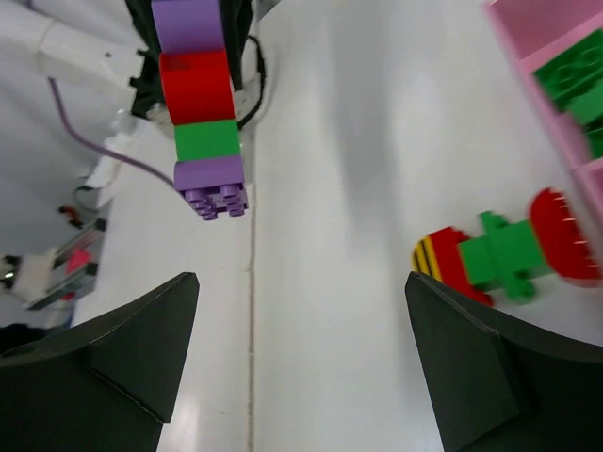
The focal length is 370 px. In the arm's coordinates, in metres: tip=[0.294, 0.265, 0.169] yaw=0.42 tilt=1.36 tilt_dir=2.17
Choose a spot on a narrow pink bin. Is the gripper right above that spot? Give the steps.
Narrow pink bin: pixel (534, 28)
Going straight down, the gripper lands at: (464, 337)
Error right in the image ≈ 0.107 m
Error up in the image ≈ 0.213 m
Image right, in the arm's axes = (cos(yaw), sin(yaw)) = (cos(0.42), sin(0.42)) = (0.913, 0.408)
Image up, in the arm's axes = (-sin(yaw), cos(yaw)) = (-0.408, 0.913)
Move = error right × image right + error up × image up = 0.107 × (0.913, 0.408) + 0.213 × (-0.408, 0.913) = (0.011, 0.238) m
Goal = tip + move = (0.294, 0.265) + (0.011, 0.238) = (0.305, 0.503) m
Distance to move = √(0.011² + 0.238²) = 0.238 m
Lined up (within 0.02 m)? 0.238 ≥ 0.02, so no
